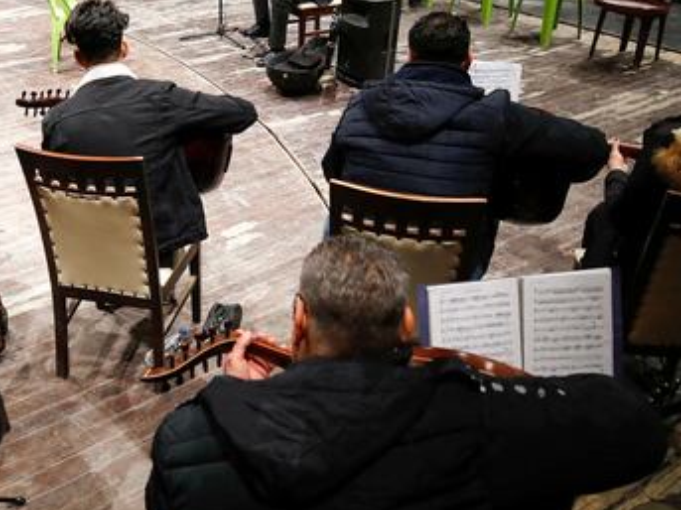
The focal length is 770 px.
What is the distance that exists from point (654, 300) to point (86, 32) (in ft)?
6.85

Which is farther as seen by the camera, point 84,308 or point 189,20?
point 189,20

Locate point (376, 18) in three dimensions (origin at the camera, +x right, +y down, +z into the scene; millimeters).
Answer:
(241, -1697, 5521)

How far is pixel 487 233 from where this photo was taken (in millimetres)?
2924

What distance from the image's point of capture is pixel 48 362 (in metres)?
2.94

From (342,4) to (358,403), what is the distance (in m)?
5.11

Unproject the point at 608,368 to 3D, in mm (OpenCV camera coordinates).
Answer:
(615, 260, 1940)

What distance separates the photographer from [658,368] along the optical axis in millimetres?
3222

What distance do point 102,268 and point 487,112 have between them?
1401 mm

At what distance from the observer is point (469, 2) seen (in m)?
8.25

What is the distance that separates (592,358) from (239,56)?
16.1 ft

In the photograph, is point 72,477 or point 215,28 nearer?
point 72,477

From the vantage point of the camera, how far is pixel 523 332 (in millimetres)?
1896

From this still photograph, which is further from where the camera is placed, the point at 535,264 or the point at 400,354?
the point at 535,264

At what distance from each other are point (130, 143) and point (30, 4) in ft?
18.9

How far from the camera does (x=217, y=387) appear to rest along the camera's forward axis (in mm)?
1234

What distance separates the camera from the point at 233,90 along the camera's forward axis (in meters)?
5.57

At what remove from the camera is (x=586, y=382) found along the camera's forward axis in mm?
1412

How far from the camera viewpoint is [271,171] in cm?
446

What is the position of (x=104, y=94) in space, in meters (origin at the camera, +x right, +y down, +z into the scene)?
(-0.83, -0.56, 2.59)

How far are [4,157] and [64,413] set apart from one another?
7.58 feet

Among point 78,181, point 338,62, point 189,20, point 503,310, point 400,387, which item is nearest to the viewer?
point 400,387

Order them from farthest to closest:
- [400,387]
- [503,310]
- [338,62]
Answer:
1. [338,62]
2. [503,310]
3. [400,387]
